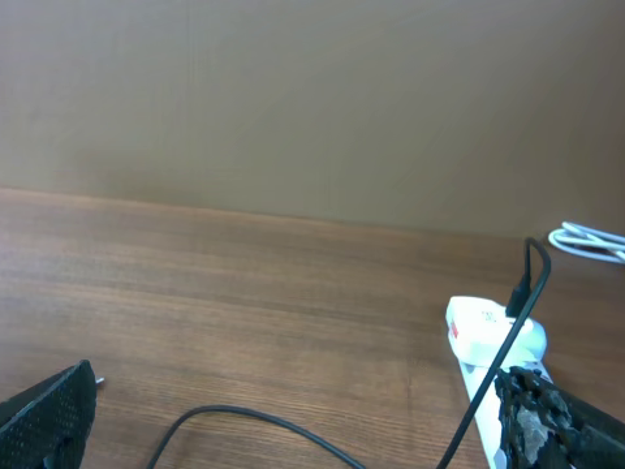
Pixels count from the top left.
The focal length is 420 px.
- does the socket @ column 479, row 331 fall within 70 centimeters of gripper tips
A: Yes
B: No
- A
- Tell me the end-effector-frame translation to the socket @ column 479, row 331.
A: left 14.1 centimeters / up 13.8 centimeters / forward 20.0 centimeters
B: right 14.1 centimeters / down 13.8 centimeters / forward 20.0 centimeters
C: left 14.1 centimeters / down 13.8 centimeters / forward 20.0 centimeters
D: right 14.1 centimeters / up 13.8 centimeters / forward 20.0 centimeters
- B
